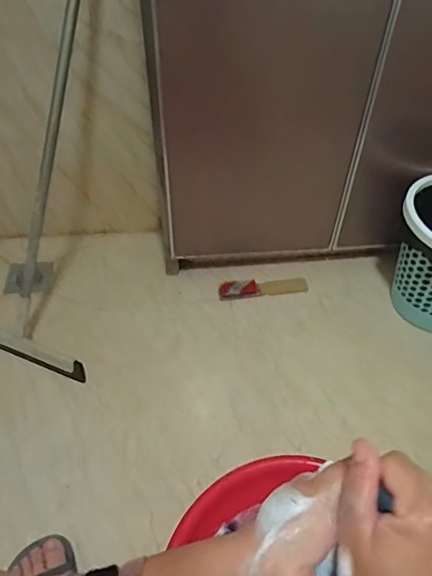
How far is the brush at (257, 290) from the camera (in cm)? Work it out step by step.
Edges: (218, 291), (306, 282)
Physical size across the view: about 21.5 cm
Apparent size = sqrt((306 - 218)^2 + (291 - 282)^2) = 88 px
Focal length: about 480 px
Distance = focal length * physical size / apparent size = 480 * 21.5 / 88 = 117.3 cm
